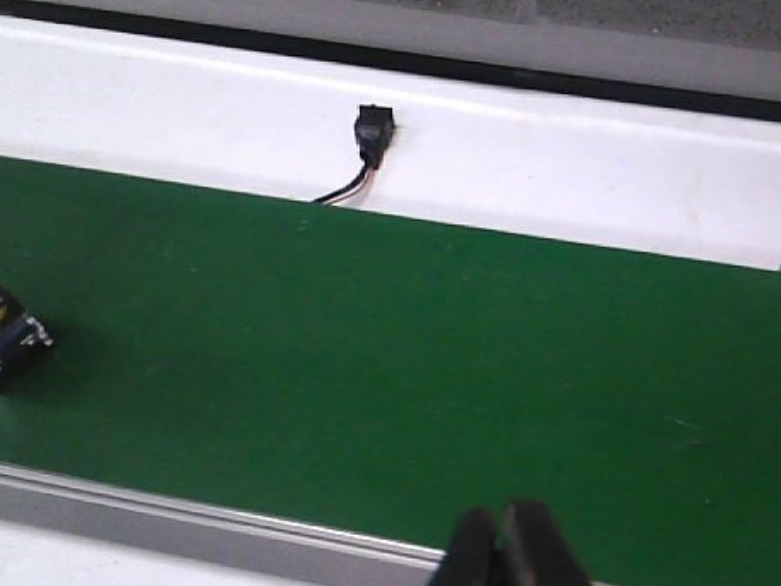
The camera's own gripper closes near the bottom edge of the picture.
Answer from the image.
- What is the vertical displacement of the small black connector located at (375, 120) from the gripper axis in the gripper frame? Use cm. Roughly is fine. Return JSON. Positive means down.
- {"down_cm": -2}
- what depth is the small black connector located at (375, 120) at
Use cm. Roughly is fine. Return JSON.
- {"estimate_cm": 50}
- The small black connector located at (375, 120) sideways from the fingers: how far? Use cm. Roughly is fine. Return JSON. Positive means right.
- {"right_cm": -8}
